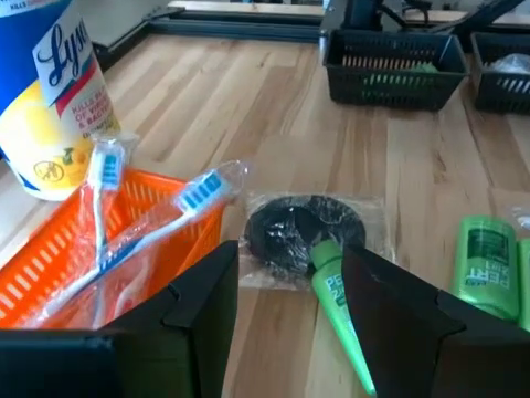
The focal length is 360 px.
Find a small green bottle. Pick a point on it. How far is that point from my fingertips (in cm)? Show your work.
Where the fingertips would meet: pixel (291, 264), depth ≈ 11.0 cm
Small green bottle: pixel (485, 286), depth ≈ 23.4 cm
Ahead = object depth - fingertip depth = 23.4 - 11.0 = 12.4 cm
Right of the fingertips ≈ 14.0 cm
Down from the fingertips ≈ 3.7 cm
Distance = √(ahead² + right² + down²) = √(12.4² + 14.0² + 3.7²) = 19.1 cm
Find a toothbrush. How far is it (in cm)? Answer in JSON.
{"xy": [205, 192], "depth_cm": 24.2}
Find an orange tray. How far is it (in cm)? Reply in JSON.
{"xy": [31, 276], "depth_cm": 23.6}
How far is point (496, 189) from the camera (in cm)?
32.6
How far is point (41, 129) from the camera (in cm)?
28.4
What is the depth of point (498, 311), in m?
0.226
